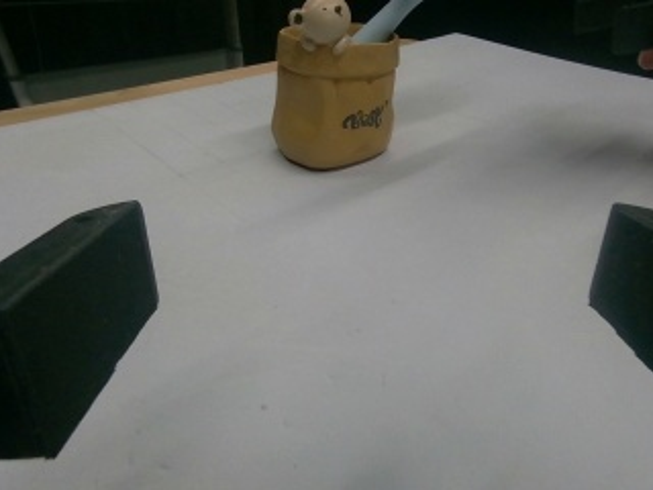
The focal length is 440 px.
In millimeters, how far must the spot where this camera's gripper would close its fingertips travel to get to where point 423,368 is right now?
82

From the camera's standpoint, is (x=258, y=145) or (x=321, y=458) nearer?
(x=321, y=458)

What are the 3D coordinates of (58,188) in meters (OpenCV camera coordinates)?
(-0.158, -0.033, 0.270)

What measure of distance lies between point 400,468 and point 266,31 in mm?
1898

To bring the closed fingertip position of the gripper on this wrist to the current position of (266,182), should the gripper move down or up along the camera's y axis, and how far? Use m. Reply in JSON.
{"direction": "up", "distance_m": 0.034}

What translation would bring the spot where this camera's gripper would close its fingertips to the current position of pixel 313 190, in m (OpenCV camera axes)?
(-0.019, -0.029, 0.166)

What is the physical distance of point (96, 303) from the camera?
0.071 m

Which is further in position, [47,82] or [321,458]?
[47,82]

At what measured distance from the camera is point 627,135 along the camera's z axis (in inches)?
14.10

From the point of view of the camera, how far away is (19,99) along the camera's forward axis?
139.8 cm

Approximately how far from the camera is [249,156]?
310mm

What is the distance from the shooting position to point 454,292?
0.654ft

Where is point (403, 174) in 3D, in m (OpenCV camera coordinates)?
(0.051, -0.047, 0.292)

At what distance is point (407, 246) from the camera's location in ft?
0.751

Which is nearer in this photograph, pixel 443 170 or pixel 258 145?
pixel 443 170

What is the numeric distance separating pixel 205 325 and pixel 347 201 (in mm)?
118

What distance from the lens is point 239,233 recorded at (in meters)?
0.235

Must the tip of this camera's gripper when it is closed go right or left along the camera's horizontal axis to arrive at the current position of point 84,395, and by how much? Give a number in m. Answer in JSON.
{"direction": "left", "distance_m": 0.047}

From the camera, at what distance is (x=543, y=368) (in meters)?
0.165

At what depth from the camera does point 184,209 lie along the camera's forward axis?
253mm

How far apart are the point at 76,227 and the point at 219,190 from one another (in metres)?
0.199

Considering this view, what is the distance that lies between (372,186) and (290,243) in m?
0.078

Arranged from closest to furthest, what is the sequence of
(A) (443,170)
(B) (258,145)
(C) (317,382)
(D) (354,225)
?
1. (C) (317,382)
2. (D) (354,225)
3. (A) (443,170)
4. (B) (258,145)

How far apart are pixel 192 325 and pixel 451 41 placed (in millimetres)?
595

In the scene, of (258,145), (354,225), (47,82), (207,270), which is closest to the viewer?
(207,270)

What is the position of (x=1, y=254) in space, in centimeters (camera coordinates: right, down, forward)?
(-15.4, 0.4, 21.8)

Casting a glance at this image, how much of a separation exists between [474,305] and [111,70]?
5.633 ft
